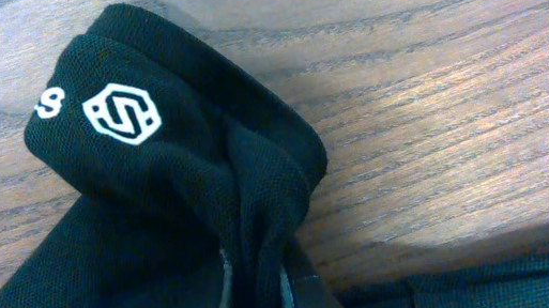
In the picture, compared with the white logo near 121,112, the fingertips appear lower.
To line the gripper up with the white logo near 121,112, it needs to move 4 centimetres to the left.
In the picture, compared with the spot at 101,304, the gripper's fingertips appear higher.
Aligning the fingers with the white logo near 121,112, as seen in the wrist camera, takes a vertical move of 3 centimetres up.
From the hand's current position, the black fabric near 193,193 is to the left.
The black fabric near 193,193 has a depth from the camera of 10 centimetres.
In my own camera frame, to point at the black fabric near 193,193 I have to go up.
